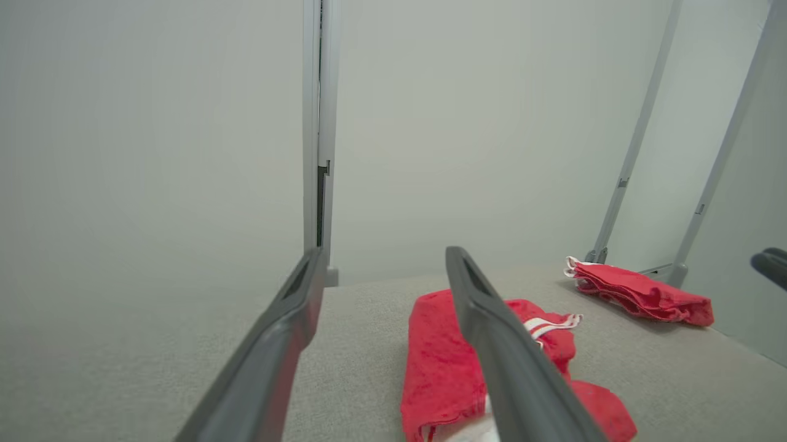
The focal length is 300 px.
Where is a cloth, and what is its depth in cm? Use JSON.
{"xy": [652, 299], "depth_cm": 39.3}
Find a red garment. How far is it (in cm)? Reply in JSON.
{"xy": [444, 396], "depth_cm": 21.5}
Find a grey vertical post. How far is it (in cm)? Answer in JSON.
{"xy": [637, 135], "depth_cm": 95.7}
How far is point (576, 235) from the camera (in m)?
1.046
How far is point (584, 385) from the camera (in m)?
0.221
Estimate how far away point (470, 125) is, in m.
0.766
